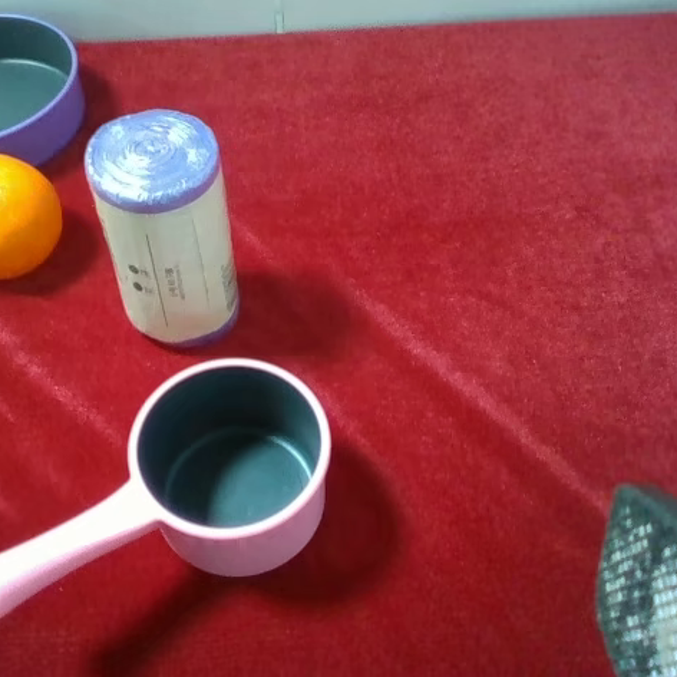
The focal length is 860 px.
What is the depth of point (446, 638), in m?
0.366
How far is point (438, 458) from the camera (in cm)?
41.6
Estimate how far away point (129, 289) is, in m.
0.437
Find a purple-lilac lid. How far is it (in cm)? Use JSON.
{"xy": [152, 161], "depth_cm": 39.2}
